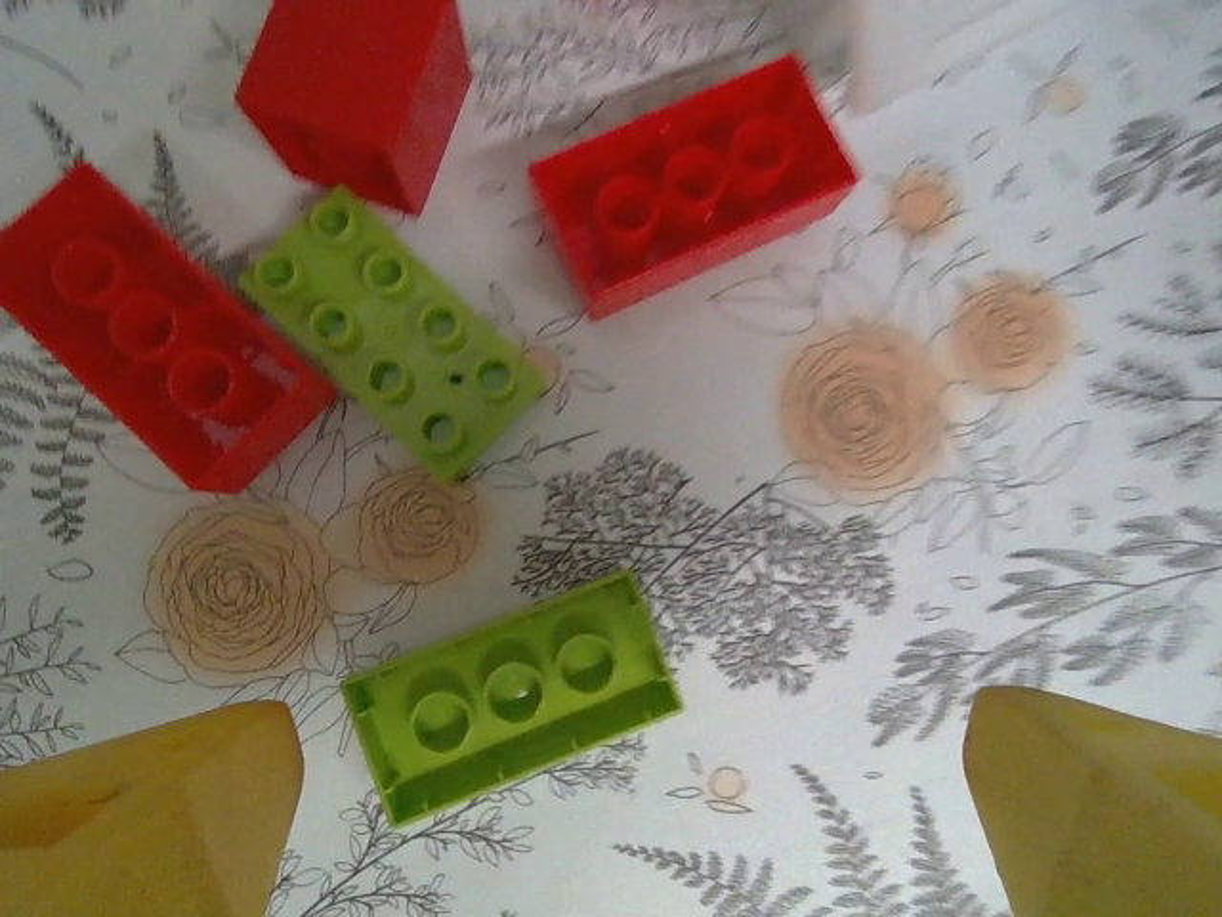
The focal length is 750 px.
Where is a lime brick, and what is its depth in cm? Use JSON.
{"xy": [512, 692], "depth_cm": 15.6}
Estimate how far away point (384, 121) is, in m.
0.144
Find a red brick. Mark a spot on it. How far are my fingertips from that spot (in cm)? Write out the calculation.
Where the fingertips would meet: pixel (631, 732), depth ≈ 9.4 cm
Red brick: pixel (354, 86), depth ≈ 14.3 cm
Forward = object depth - fingertip depth = 14.3 - 9.4 = 4.9 cm
Right of the fingertips ≈ -5.3 cm
Down from the fingertips ≈ -10.7 cm
Straight-line distance = sqrt(forward^2 + right^2 + down^2) = sqrt(4.9^2 + (-5.3)^2 + (-10.7)^2) = 12.9 cm
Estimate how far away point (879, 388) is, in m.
0.177
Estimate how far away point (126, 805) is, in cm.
6.7
